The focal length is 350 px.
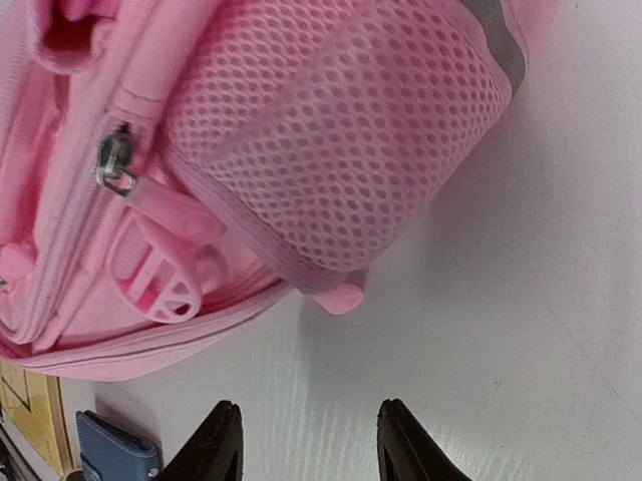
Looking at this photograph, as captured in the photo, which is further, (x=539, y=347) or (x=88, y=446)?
(x=88, y=446)

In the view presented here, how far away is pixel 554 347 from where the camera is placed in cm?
9.5

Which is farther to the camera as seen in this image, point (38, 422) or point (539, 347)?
point (38, 422)

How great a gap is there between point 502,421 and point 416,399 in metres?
0.03

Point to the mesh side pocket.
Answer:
(341, 130)

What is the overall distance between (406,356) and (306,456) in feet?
0.21

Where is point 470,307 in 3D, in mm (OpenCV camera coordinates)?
(53, 22, 108)

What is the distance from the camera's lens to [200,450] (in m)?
0.06

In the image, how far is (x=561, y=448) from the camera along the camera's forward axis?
0.290ft

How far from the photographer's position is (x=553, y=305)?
0.10 meters

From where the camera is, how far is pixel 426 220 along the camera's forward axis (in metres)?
0.12

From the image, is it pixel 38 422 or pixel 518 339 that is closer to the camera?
pixel 518 339

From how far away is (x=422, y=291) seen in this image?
0.377 ft

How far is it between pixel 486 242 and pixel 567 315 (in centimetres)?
4.0

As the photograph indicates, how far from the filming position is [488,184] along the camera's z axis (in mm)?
108

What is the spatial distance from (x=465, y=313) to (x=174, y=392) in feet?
0.48

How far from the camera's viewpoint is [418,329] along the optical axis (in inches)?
4.51

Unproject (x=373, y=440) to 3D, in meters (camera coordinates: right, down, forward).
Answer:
(0.023, 0.078, 0.118)
